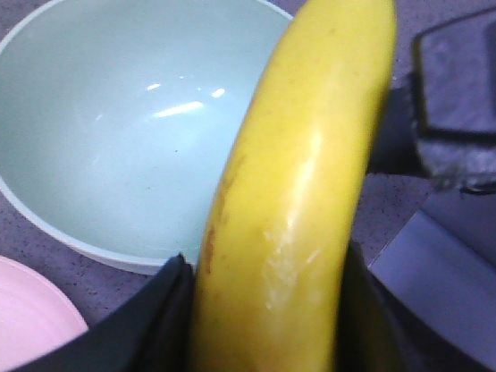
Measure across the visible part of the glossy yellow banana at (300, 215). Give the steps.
Physical size: about 3.5 cm
Opposite edges: (215, 200), (351, 224)
Size in pixels = sqrt((351 - 215)^2 + (224 - 200)^2) = 138 px
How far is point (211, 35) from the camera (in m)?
0.31
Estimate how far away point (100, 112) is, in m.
0.31
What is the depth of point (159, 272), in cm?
10.9
